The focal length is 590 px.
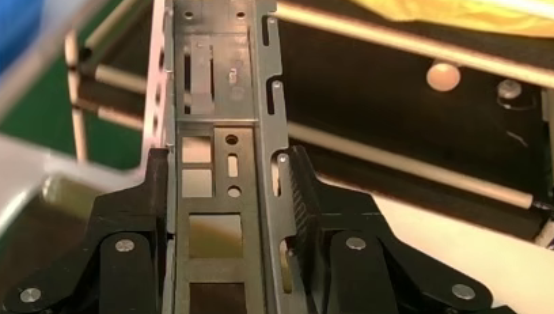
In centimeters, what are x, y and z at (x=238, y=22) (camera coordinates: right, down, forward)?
(-1.3, -4.4, 19.3)

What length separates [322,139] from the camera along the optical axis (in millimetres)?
1301

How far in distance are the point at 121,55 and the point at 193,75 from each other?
48.29 inches

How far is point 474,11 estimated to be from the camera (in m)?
1.022

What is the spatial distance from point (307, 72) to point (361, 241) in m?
1.343

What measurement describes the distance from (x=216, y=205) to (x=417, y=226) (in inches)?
23.06

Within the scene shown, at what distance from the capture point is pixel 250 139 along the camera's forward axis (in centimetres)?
17.4

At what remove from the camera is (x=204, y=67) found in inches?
7.24

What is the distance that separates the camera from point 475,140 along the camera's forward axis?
1.471 m

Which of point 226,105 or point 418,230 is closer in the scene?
point 226,105

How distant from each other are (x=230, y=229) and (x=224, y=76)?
0.048 meters

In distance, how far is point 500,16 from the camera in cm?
102.6

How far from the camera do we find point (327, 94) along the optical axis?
1.412 m

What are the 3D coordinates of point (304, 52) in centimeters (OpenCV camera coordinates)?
(6.3, -25.8, 149.3)

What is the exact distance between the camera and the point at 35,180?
0.645 meters

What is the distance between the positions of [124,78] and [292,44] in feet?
1.454

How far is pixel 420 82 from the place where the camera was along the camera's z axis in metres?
1.558

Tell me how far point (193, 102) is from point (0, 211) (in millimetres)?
521

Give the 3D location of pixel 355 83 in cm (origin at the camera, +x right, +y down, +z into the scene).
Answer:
(18.2, -17.6, 147.1)
